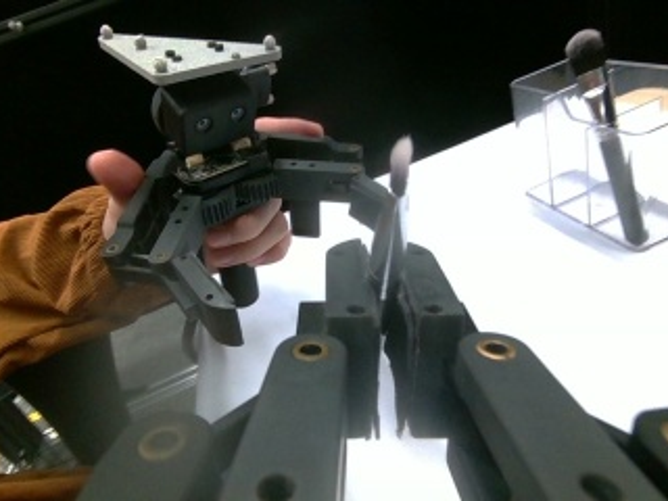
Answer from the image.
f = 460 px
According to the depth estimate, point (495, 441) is 5.6 centimetres from the camera.
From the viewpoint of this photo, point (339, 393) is 6.1 centimetres away.
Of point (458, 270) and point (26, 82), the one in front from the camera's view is point (458, 270).
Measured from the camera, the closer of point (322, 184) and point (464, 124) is point (322, 184).
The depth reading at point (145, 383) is 144.1 centimetres.
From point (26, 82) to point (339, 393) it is 86.3 centimetres.
